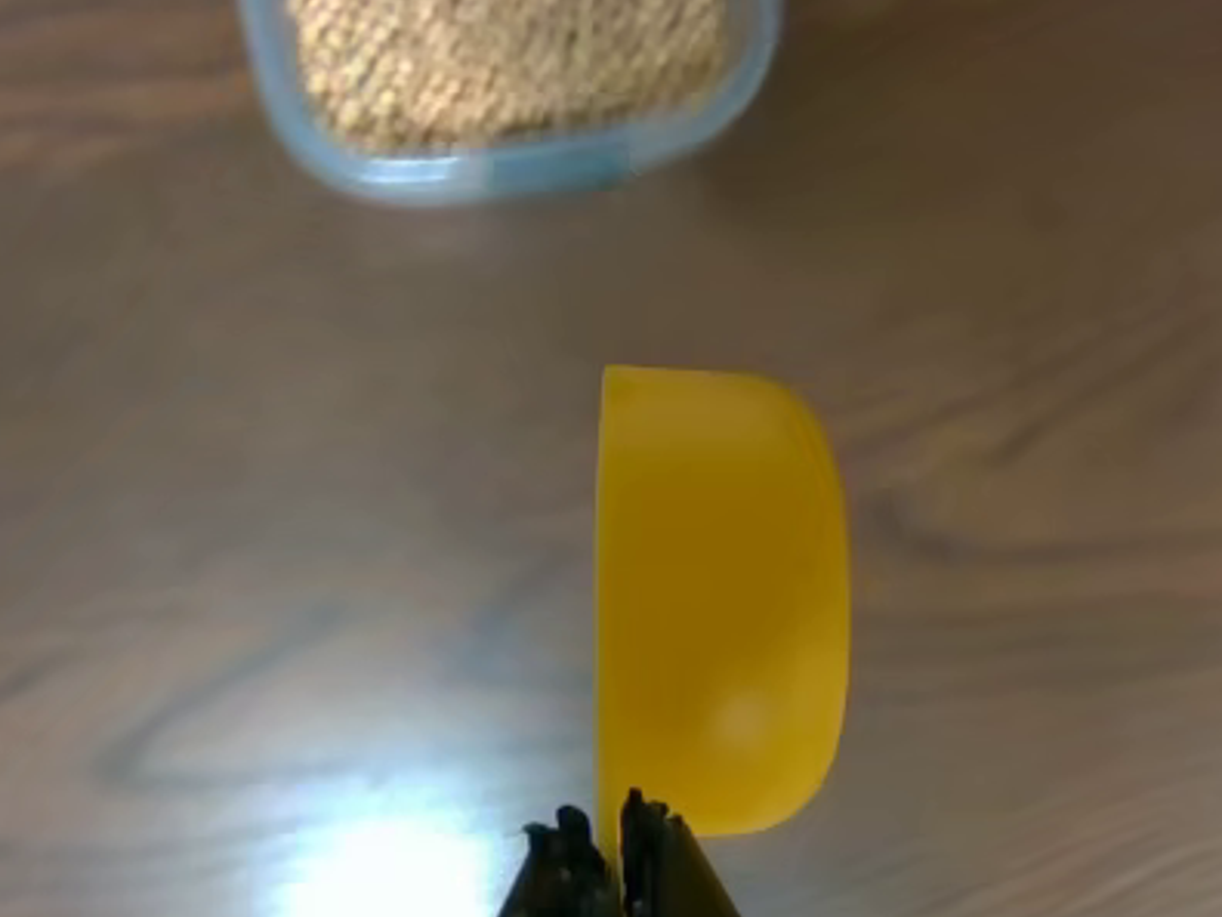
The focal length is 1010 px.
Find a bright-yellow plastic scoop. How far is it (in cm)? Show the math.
Position in the image: (726, 597)
Endpoints: (600, 611), (847, 611)
Apparent size = 847 - 600 = 247 px
Physical size ≈ 2.8 cm
Distance = focal length * physical size / apparent size = 1010 * 2.8 / 247 = 11.4 cm
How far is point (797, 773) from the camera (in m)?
0.112
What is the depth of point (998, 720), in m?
0.400
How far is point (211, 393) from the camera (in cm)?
37.4
